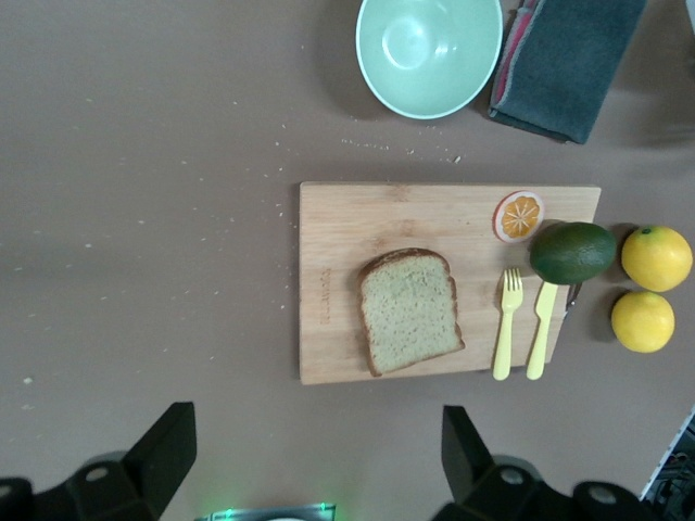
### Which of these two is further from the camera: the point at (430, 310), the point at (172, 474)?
The point at (430, 310)

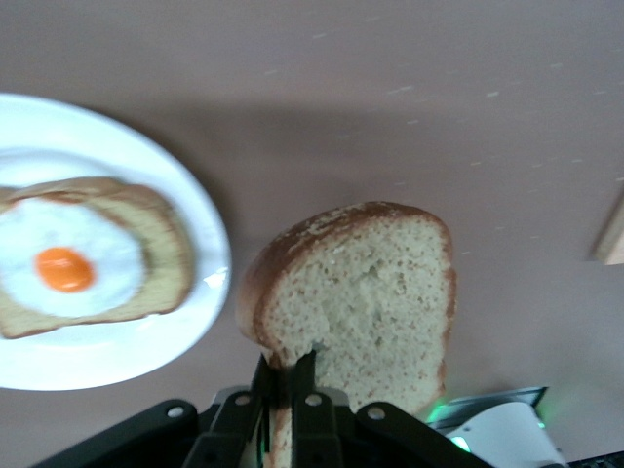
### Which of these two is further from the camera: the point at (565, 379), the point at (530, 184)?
The point at (565, 379)

